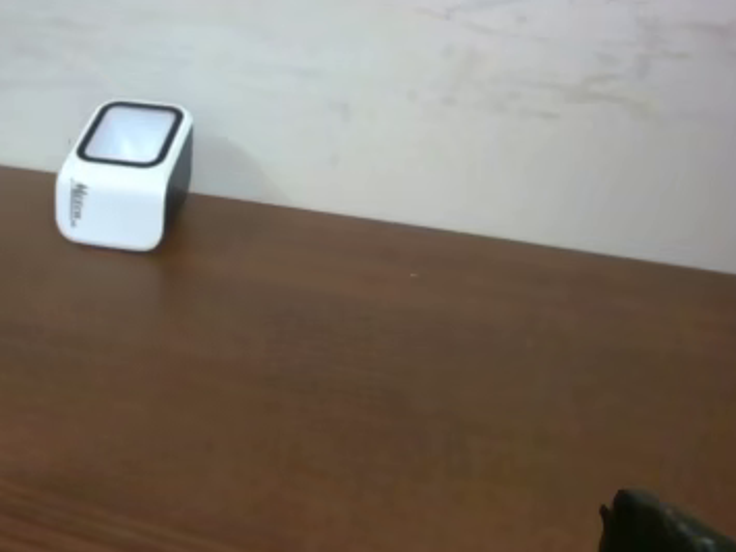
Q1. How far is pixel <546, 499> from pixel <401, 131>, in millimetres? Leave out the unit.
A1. 347

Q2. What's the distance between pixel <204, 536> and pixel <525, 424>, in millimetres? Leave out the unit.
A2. 198

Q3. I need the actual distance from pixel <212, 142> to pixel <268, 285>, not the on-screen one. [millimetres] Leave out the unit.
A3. 191

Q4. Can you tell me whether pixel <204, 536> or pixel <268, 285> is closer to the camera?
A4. pixel <204, 536>

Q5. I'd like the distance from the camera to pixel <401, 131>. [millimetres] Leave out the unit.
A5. 601

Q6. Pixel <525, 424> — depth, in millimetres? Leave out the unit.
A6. 406

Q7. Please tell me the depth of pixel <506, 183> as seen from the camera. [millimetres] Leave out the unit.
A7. 613

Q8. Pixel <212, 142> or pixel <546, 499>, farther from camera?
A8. pixel <212, 142>

